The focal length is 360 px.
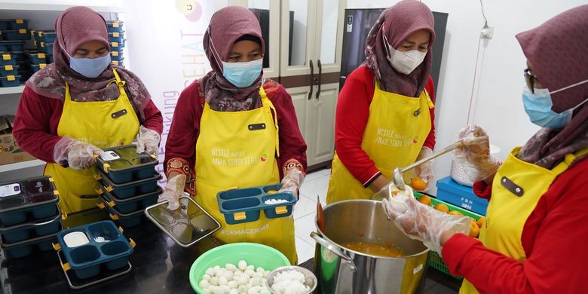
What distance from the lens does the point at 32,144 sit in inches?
63.4

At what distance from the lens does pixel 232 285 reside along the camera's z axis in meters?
1.07

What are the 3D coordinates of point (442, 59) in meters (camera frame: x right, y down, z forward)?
(1.39, -0.81, 3.39)

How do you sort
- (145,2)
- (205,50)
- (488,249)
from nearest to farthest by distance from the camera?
(488,249) < (205,50) < (145,2)

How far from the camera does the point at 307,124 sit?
4016 mm

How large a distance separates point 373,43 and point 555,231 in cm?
120

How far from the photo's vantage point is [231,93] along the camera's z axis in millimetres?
1534

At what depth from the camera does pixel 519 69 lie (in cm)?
294

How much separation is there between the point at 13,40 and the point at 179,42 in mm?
1075

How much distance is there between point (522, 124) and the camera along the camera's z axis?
9.77ft

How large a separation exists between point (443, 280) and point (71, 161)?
4.91 feet

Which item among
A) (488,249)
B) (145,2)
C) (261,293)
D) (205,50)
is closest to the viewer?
(488,249)

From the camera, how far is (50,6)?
7.24ft

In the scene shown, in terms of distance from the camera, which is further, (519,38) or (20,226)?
(20,226)

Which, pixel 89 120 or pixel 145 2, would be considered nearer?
pixel 89 120

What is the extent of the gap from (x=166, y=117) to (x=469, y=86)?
266cm

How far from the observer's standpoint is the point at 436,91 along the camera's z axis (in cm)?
346

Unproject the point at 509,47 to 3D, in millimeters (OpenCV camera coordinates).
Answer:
(1743, -803, 2945)

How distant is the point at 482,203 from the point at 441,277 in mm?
1879

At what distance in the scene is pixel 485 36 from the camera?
3.03m

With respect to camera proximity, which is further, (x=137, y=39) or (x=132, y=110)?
(x=137, y=39)

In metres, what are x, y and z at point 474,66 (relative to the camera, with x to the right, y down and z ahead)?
(1.58, -0.70, 3.19)

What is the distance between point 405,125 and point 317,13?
2.40 metres
